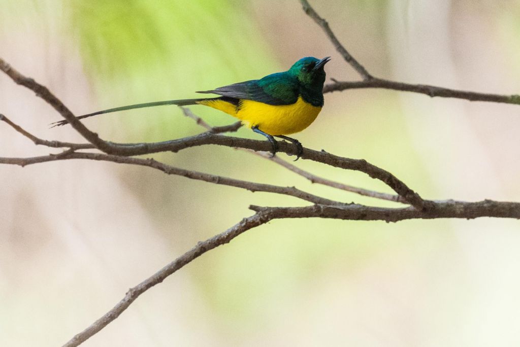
Operator: Please tell me how long the thin twig at pixel (302, 171) is.
1. 6.4 centimetres
2. 13.4 centimetres
Robot: 2
Operator: How far does the perching bird at pixel (263, 102) extend at its longest?
1. 21.2 centimetres
2. 7.7 centimetres
3. 10.8 centimetres
4. 15.1 centimetres
Robot: 4
Operator: width check, the perching bird at pixel (263, 102) vs 8 centimetres: is it wider
1. No
2. Yes
Robot: 1
Operator: Estimate the distance that separates the thin twig at pixel (302, 171) and the perching bird at pixel (263, 102).
1. 7.1 centimetres
2. 4.4 centimetres
Robot: 2
